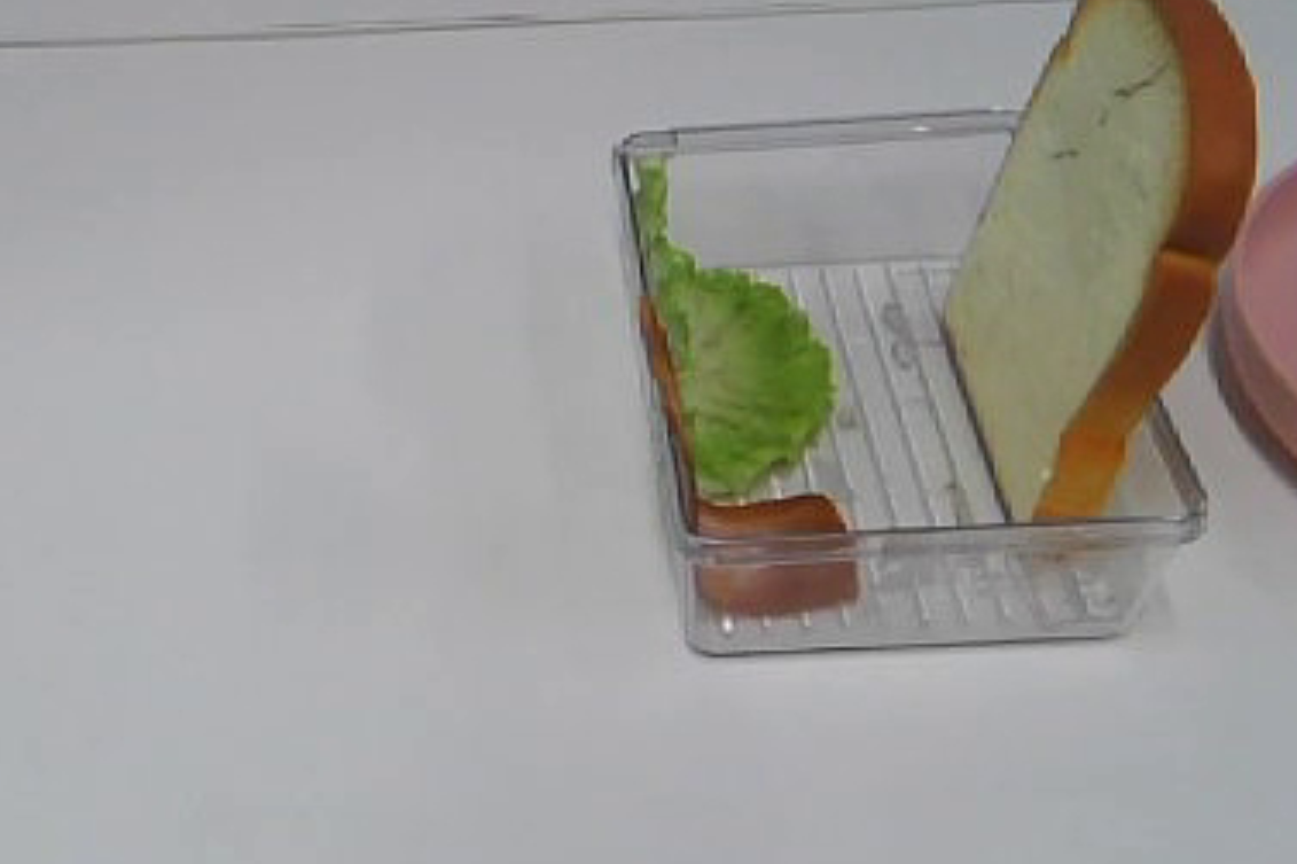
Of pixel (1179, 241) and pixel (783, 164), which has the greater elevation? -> pixel (1179, 241)
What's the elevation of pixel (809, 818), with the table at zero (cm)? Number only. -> 0.0
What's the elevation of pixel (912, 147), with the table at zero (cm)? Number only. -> 4.2
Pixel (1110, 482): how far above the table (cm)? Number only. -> 3.6
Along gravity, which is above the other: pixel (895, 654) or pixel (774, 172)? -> pixel (774, 172)
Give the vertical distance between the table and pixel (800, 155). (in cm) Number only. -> 4.1
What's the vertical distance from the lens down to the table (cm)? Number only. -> 35.9
